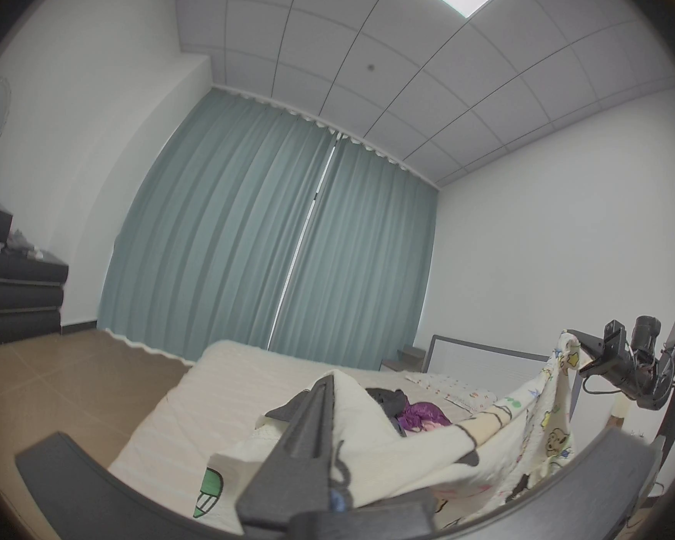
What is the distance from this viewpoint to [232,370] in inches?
35.00

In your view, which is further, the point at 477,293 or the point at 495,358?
the point at 477,293

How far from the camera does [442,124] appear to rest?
1675 mm

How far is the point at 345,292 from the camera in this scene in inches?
77.97

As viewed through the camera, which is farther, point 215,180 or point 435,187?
point 435,187

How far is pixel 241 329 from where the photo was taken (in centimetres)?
158.4

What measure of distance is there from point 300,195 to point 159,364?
2.01 m

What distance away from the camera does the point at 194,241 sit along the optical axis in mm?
1531

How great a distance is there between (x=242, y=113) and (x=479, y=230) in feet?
9.57

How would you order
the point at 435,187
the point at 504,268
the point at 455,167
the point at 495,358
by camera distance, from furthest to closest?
the point at 435,187 > the point at 455,167 > the point at 504,268 > the point at 495,358

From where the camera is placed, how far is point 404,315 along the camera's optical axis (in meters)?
2.24

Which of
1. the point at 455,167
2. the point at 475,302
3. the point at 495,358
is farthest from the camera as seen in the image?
the point at 455,167

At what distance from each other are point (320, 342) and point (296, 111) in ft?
8.47

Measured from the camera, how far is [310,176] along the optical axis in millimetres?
1963

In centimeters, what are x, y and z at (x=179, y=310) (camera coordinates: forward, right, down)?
(144.4, -138.9, 34.7)

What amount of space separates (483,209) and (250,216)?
2.41 m

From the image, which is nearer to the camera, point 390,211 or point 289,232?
point 289,232

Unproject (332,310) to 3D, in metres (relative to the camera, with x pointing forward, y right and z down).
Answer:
(1.913, -0.048, 0.394)

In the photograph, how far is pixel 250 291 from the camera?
1648mm

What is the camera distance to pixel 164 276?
141.3cm

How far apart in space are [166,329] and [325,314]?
1494mm

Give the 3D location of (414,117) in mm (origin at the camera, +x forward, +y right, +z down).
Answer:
(1717, 811, -1603)

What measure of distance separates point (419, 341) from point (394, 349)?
0.33m
